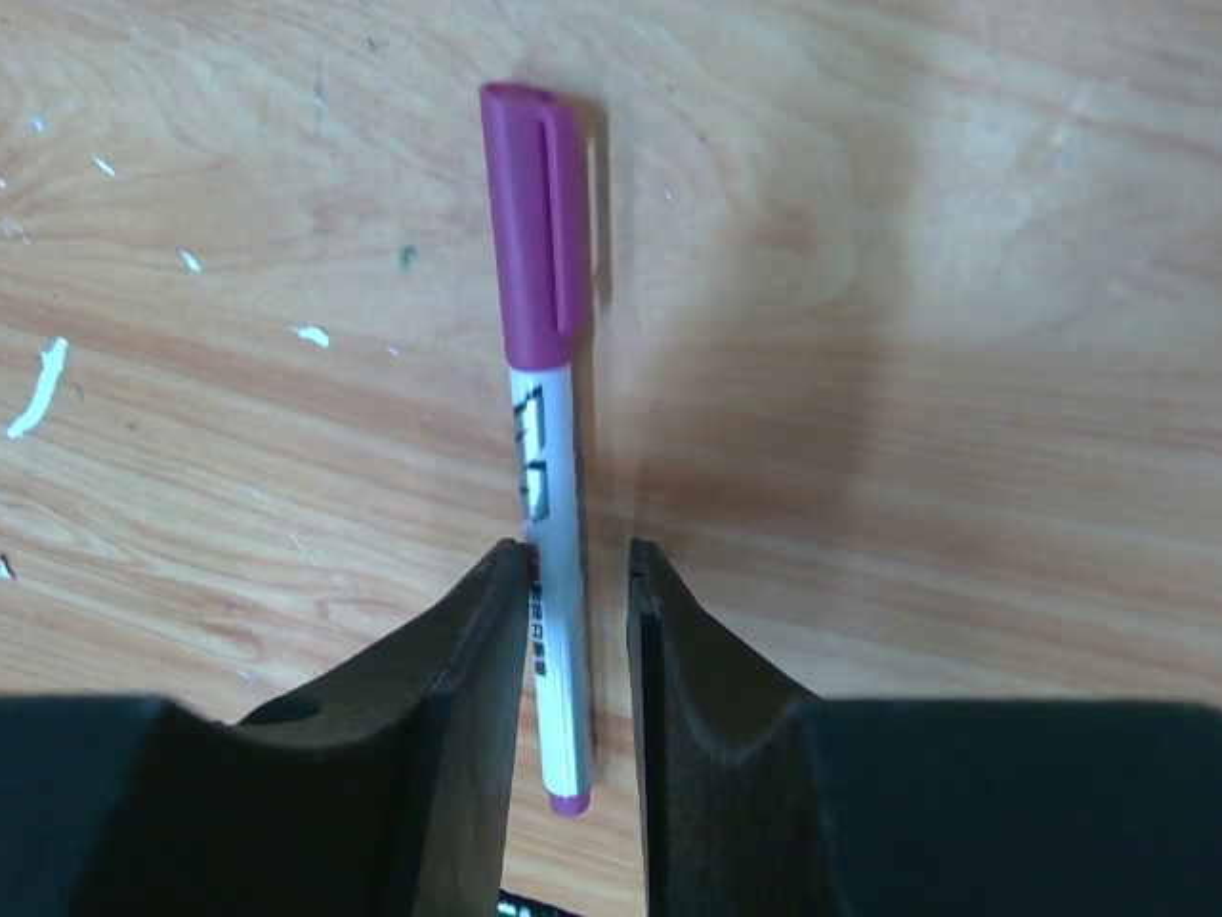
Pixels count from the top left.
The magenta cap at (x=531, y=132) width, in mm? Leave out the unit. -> 14
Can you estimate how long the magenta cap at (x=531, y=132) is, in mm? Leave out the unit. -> 41
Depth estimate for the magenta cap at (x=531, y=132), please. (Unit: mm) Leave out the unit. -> 115
